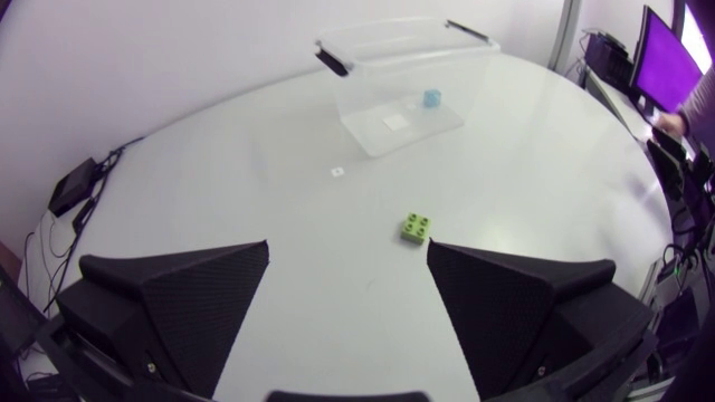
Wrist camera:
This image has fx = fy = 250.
Estimate depth: the container at (404, 83). Tell me briefly. Not visible? Then just say "not visible".

329mm or so.

